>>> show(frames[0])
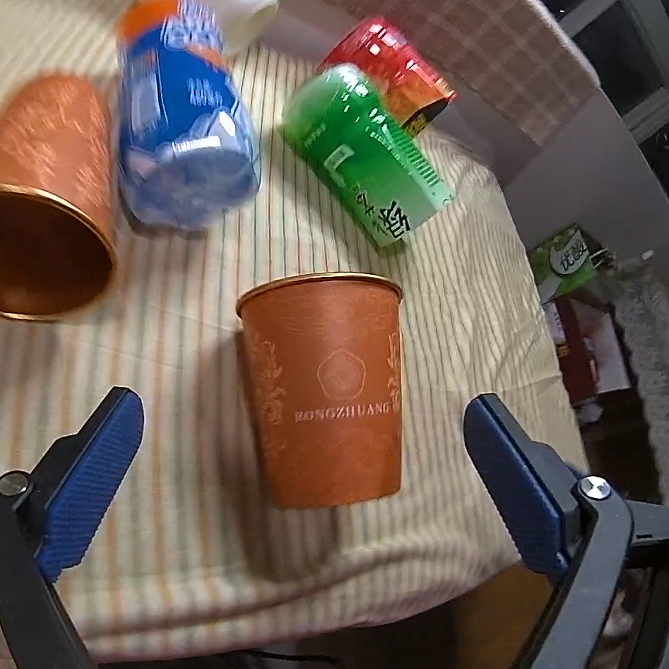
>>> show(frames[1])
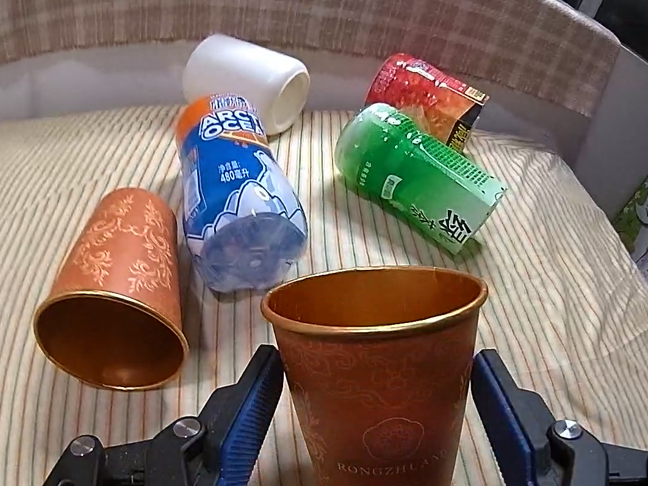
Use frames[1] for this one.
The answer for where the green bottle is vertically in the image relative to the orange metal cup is up.
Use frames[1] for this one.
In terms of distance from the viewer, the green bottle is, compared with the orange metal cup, farther.
